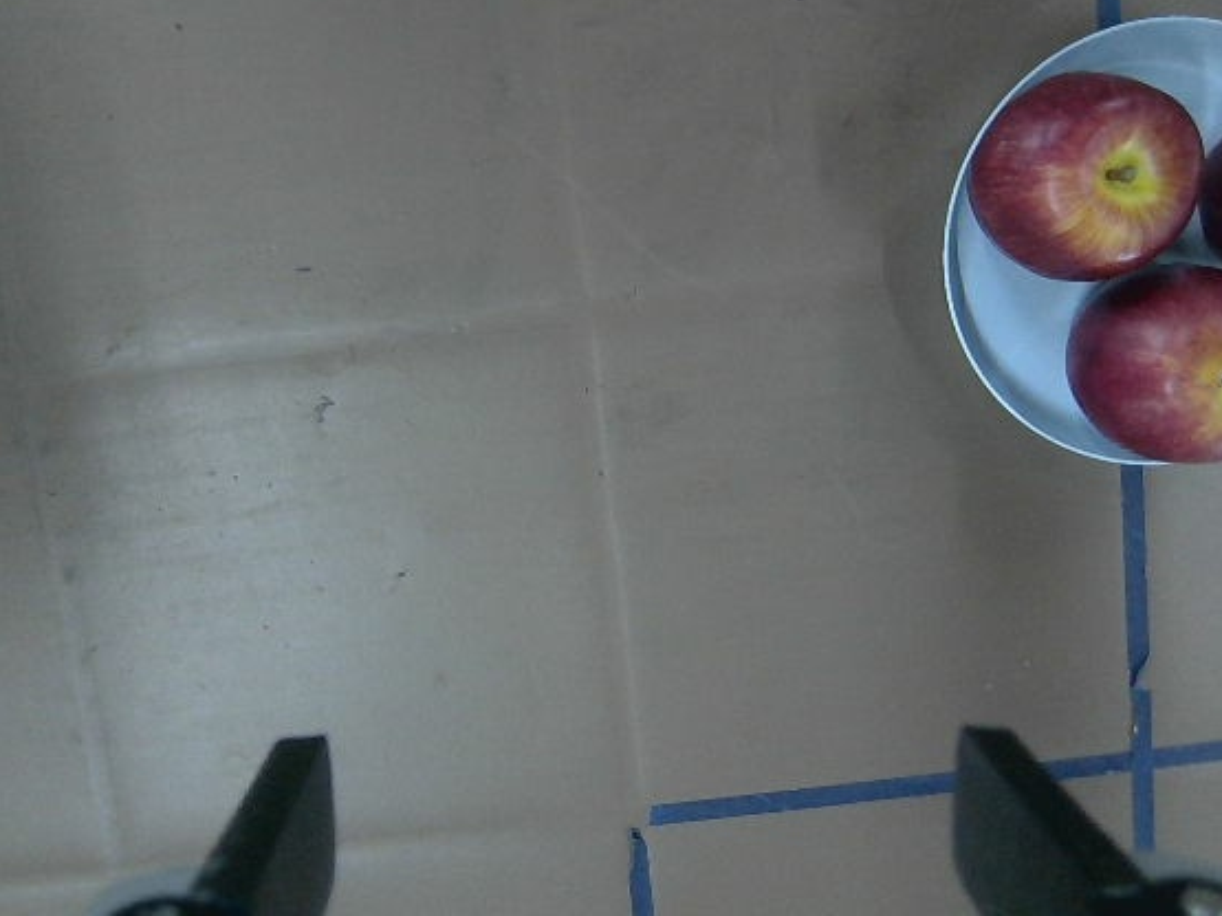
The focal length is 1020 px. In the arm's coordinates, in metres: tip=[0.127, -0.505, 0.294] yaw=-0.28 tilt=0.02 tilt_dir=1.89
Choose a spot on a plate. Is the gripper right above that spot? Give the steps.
Plate: pixel (996, 333)
Going straight down, the gripper lands at: (601, 471)
Offset right in the image ~ 0.171 m
Offset up in the image ~ 0.058 m
Image right, in the arm's axes = (cos(yaw), sin(yaw)) = (cos(-0.28), sin(-0.28)) = (0.961, -0.276)
Image up, in the arm's axes = (-sin(yaw), cos(yaw)) = (0.276, 0.961)
Move = offset right * image right + offset up * image up = 0.171 * (0.961, -0.276) + 0.058 * (0.276, 0.961) = (0.180, 0.009) m
Goal = tip + move = (0.127, -0.505) + (0.180, 0.009) = (0.307, -0.496) m
Length of the move = sqrt(0.180**2 + 0.009**2) = 0.180 m
Lined up (within 0.02 m)? 0.180 >= 0.02, so no
